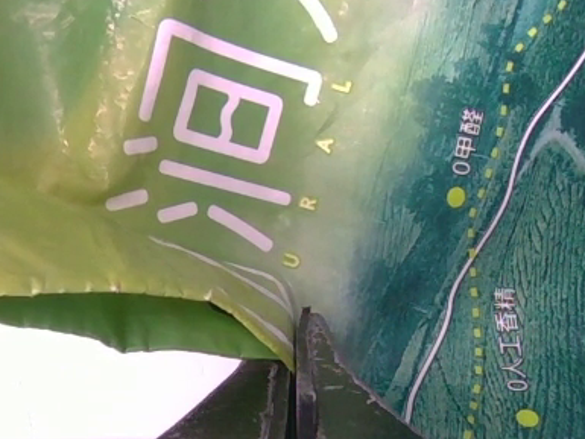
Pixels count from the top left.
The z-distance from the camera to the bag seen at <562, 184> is 5.9 in.
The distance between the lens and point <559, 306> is 5.7 in.
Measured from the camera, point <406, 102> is 5.8 in away.
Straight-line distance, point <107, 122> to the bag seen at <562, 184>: 4.1 in.
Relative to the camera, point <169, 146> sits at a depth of 5.8 in.
